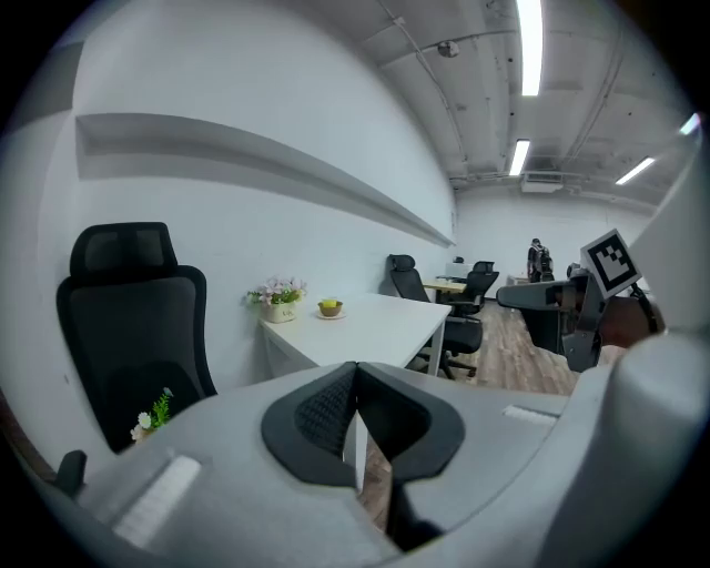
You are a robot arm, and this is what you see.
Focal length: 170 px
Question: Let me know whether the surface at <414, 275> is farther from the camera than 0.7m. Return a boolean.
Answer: True

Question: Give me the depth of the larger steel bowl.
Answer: Larger steel bowl not found

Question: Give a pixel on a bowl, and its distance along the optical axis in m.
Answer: <330, 311>, 0.71m

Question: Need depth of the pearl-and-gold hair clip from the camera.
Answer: No pearl-and-gold hair clip visible

